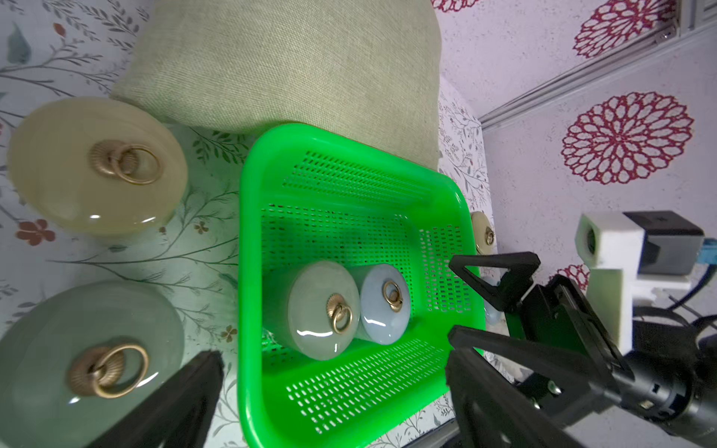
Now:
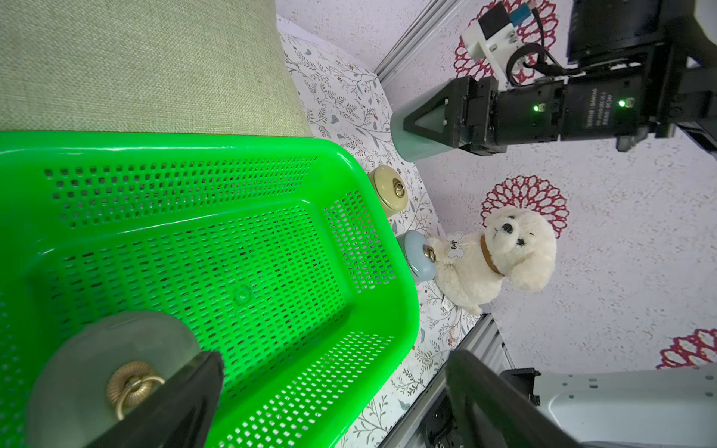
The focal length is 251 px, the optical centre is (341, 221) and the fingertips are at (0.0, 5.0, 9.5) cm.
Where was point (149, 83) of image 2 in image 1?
[372, 110]
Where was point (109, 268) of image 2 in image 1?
[289, 220]
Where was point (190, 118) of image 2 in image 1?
[381, 138]
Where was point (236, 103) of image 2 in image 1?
[409, 134]
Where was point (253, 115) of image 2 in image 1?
[414, 145]
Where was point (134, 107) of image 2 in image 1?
[360, 124]
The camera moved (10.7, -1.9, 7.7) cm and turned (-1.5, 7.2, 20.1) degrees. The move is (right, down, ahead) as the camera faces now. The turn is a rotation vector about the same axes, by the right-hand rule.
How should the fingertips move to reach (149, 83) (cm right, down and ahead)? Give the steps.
Same point in image 1: (372, 110)
Lens distortion: small
With the camera's turn undone = (372, 110) rotated by (1.5, -7.2, -20.1) degrees = (299, 103)
Disparity in x = 299 − 149 = 150 px
Pixels from centre = 299 − 341 = -42 px
Depth = (focal length × move right − pixels from centre × move ahead) / disparity = (251 × 10.7 − (-42) × 7.7) / 150 = (2685.7 − (-323.4)) / 150 = 3009.1 / 150 = 20.1 cm
Right of the camera ≈ -15.4 cm
Down from the camera ≈ -10.4 cm
From the fingertips = (right, down, depth) − fingertips = (-15.4, -10.4, 20.1) − (0.0, 5.0, 9.5) = (-15.4, -15.4, 10.6) cm
Would the fingertips close on that exact spot? no
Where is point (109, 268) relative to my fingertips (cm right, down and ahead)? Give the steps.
Same point in image 1: (289, 220)
Lens distortion: small
With the camera's turn undone = (289, 220) rotated by (1.5, -7.2, -20.1) degrees = (258, 238)
Disparity in x = 258 − 109 = 149 px
Pixels from centre = 258 − 341 = -83 px
Depth = (focal length × move right − pixels from centre × move ahead) / disparity = (251 × 10.7 − (-83) × 7.7) / 149 = (2685.7 − (-639.1)) / 149 = 3324.8 / 149 = 22.3 cm
Right of the camera ≈ -20.6 cm
Down from the camera ≈ 3.9 cm
From the fingertips = (right, down, depth) − fingertips = (-20.6, 3.9, 22.3) − (0.0, 5.0, 9.5) = (-20.6, -1.1, 12.8) cm
Would the fingertips close on that exact spot? no
